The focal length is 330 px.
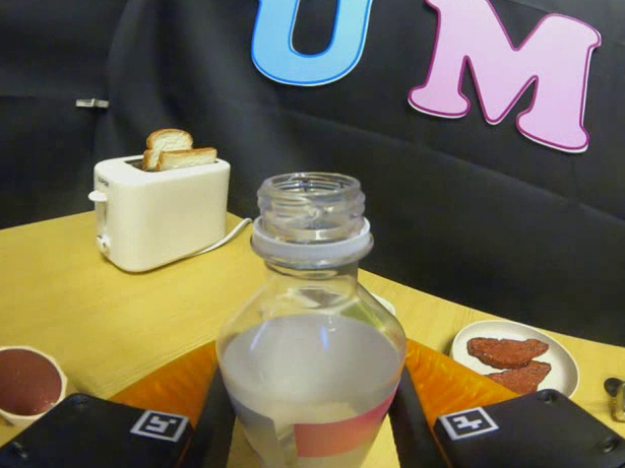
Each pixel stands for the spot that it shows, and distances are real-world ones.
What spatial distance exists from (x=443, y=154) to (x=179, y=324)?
518 mm

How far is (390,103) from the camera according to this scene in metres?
0.555

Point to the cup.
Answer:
[19,381]

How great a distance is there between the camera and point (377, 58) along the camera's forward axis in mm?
535

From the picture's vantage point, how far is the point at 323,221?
85mm

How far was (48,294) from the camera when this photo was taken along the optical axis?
1.114 feet

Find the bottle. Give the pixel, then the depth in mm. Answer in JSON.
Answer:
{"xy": [310, 351], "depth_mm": 91}

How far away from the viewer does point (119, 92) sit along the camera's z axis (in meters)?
0.846

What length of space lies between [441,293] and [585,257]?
0.310 m

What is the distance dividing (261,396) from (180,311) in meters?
0.340

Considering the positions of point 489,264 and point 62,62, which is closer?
point 489,264

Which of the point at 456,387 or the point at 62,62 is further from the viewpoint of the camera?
the point at 62,62

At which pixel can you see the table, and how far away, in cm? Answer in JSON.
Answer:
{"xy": [64, 312], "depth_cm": 32.1}

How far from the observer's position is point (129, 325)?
0.337m

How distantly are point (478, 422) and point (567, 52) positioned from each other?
2.203 feet

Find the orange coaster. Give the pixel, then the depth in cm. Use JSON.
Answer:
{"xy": [459, 381], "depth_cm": 9.9}

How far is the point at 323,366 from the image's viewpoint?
89 mm

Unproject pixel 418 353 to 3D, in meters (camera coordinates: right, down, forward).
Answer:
(0.042, 0.057, 0.123)

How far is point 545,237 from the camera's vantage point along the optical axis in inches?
19.90

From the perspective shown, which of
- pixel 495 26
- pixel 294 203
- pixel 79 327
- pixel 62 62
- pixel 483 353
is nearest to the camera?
pixel 294 203

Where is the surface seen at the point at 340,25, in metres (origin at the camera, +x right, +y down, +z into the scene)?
(0.057, -0.473, 0.539)
